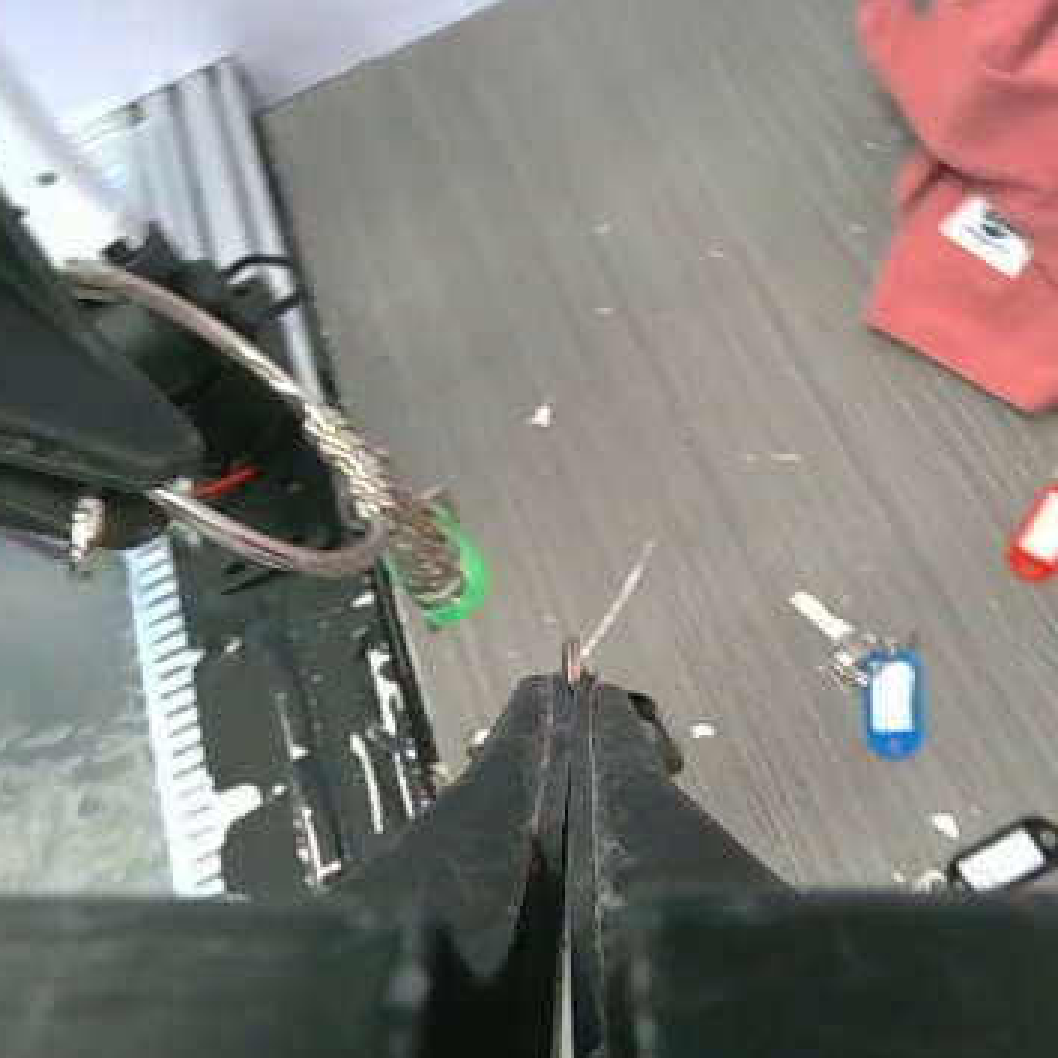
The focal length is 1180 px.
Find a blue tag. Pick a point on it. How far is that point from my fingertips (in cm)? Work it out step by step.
Where the fingertips would meet: pixel (570, 701), depth: about 14.9 cm
Blue tag: pixel (892, 673), depth: about 49.3 cm
Ahead = object depth - fingertip depth = 49.3 - 14.9 = 34.4 cm
Right of the fingertips: about 13.0 cm
Down from the fingertips: about 3.0 cm
Total distance = sqrt(ahead^2 + right^2 + down^2) = sqrt(34.4^2 + 13.0^2 + 3.0^2) = 36.9 cm
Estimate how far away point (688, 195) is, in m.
0.64
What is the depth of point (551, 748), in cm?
11.4
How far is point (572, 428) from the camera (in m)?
0.59
